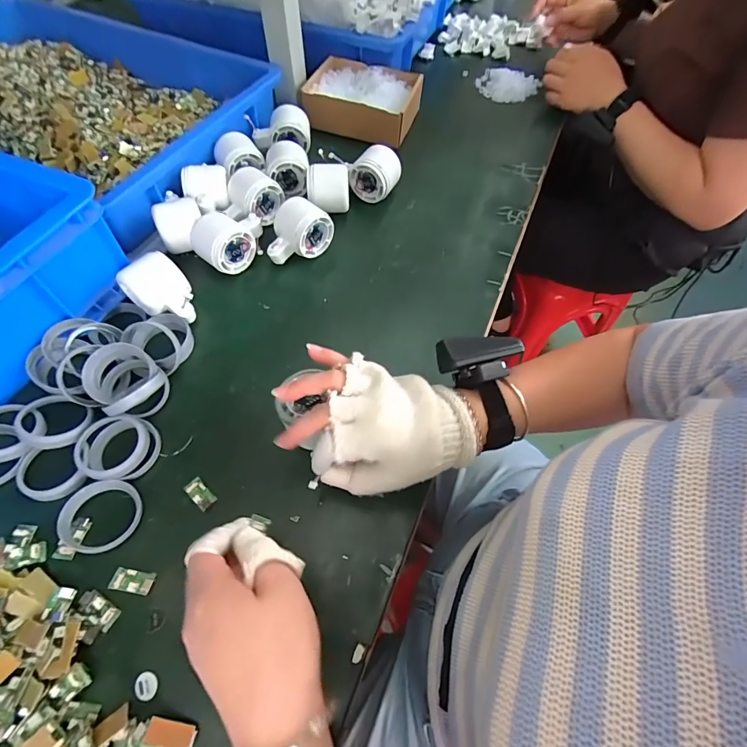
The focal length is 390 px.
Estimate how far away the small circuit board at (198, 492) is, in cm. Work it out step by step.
Edge pixels: (189, 482), (210, 507)
Physical size ≈ 2.9 cm
Size in the image = sqrt((210 - 189)^2 + (507 - 482)^2) = 33 px
Depth = focal length * physical size / size in the image = 390 * 2.9 / 33 = 34.3 cm
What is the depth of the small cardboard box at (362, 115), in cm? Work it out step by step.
Edge pixels: (300, 89), (418, 112)
Physical size ≈ 19.6 cm
Size in the image = sqrt((418 - 300)^2 + (112 - 89)^2) = 120 px
Depth = focal length * physical size / size in the image = 390 * 19.6 / 120 = 63.7 cm
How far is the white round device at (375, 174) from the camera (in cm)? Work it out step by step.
Edge pixels: (375, 144), (375, 204)
Physical size ≈ 8.3 cm
Size in the image = 204 - 144 = 60 px
Depth = focal length * physical size / size in the image = 390 * 8.3 / 60 = 54.0 cm
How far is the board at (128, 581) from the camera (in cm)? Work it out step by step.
Edge pixels: (112, 577), (152, 585)
Physical size ≈ 3.3 cm
Size in the image = sqrt((152 - 112)^2 + (585 - 577)^2) = 41 px
Depth = focal length * physical size / size in the image = 390 * 3.3 / 41 = 31.4 cm
